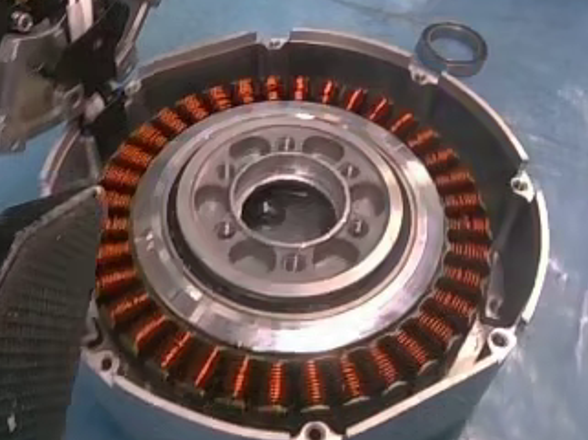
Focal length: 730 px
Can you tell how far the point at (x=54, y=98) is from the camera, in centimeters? The camera is 13.8 centimeters from the point at (x=54, y=98).
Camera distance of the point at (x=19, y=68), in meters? About 0.128 meters from the camera.
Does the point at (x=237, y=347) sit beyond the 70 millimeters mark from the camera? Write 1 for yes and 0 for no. 1
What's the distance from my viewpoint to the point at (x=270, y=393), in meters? Roughly 0.120 meters.
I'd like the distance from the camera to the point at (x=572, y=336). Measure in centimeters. 15.9 centimeters or so.
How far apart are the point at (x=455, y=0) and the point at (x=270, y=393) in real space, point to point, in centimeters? Around 15.6 centimeters, point to point.
